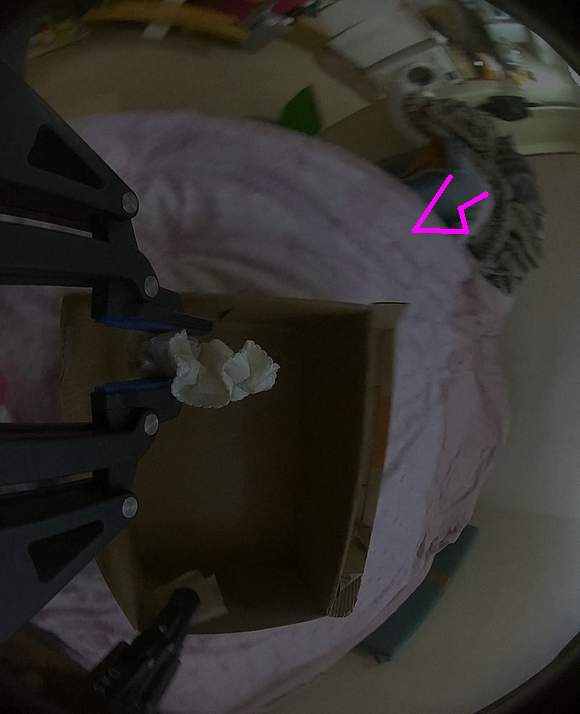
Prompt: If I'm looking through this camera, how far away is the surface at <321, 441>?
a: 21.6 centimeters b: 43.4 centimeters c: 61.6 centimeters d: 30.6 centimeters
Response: a

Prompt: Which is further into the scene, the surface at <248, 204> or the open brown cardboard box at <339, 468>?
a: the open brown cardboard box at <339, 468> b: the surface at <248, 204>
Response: b

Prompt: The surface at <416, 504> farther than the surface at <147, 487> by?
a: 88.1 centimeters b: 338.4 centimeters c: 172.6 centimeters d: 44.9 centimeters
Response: d

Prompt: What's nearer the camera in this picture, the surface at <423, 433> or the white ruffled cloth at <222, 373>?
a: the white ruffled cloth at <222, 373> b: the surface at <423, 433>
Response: a

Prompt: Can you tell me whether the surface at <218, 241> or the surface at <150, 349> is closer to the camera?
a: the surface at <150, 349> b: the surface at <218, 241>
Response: a

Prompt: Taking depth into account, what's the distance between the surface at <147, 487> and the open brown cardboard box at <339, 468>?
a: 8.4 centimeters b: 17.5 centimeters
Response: b

